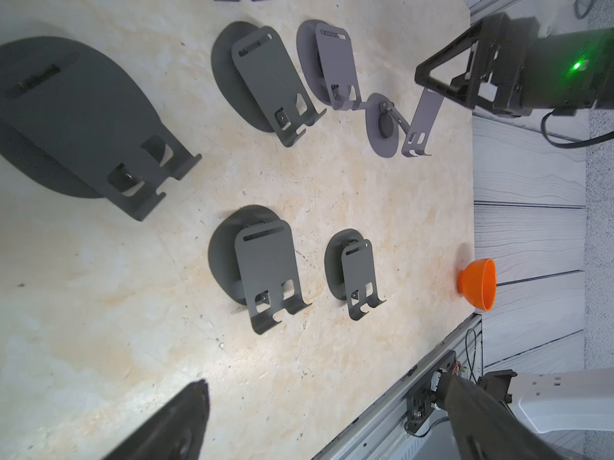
What distance is the surface at (320, 319) from the camera at, in inches? Use a full sentence.

The image puts the surface at (320, 319) at a depth of 11.5 inches.

From the camera, how far is the folded dark stand seen at (65, 119), in inches? Use a full sentence.

The image puts the folded dark stand seen at (65, 119) at a depth of 5.9 inches.

Camera-to-surface at (371, 161) range, in inches? Use a full sentence.

In this image, the depth of the surface at (371, 161) is roughly 14.1 inches.

How far apart, point to point, are the surface at (320, 319) and the folded dark stand seen at (65, 119), in inches? Use a full sentence.

Going straight from the surface at (320, 319) to the folded dark stand seen at (65, 119) covers 10.0 inches.

How far off is the surface at (103, 283) from the surface at (58, 343), in inches? Use a full sentence.

The 3D distance between the surface at (58, 343) and the surface at (103, 283) comes to 1.4 inches.

How far back from the lens is the surface at (103, 283), in inches? Use a full sentence.

From where the picture was taken, the surface at (103, 283) is about 6.7 inches away.

Compute the depth of the surface at (240, 103) in camera coordinates. Answer in inches. Use a full sentence.

In this image, the depth of the surface at (240, 103) is roughly 9.2 inches.

Looking at this photo, what's the depth of the surface at (291, 46), in inches? Use a full sentence.

Looking through the camera, the surface at (291, 46) is about 10.8 inches away.

